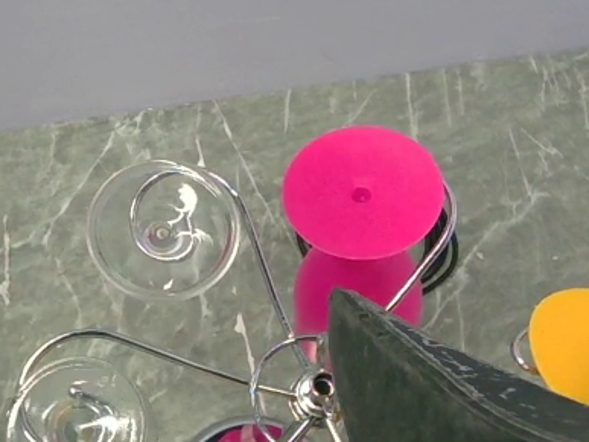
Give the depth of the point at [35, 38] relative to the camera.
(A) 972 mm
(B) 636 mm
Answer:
(B) 636 mm
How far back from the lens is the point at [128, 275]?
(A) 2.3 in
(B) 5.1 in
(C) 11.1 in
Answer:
(C) 11.1 in
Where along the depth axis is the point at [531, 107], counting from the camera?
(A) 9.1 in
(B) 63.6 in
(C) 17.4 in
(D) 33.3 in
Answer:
(D) 33.3 in
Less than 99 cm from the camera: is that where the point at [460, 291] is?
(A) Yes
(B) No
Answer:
(A) Yes
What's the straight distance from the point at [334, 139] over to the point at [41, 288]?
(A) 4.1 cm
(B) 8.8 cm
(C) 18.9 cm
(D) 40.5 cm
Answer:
(D) 40.5 cm
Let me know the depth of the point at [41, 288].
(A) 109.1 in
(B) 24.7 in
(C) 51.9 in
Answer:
(B) 24.7 in
